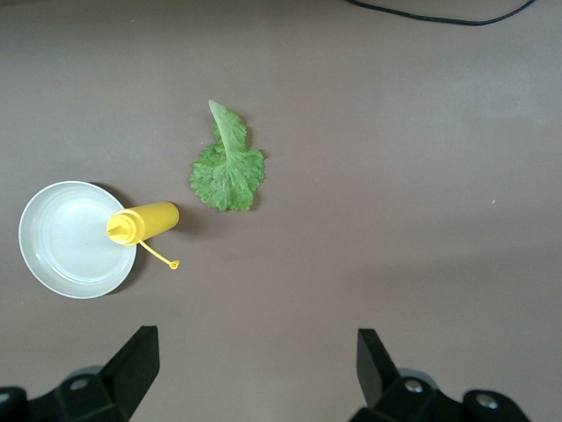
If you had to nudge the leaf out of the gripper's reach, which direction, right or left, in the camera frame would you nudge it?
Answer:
left
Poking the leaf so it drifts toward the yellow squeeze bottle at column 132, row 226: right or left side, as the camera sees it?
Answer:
right
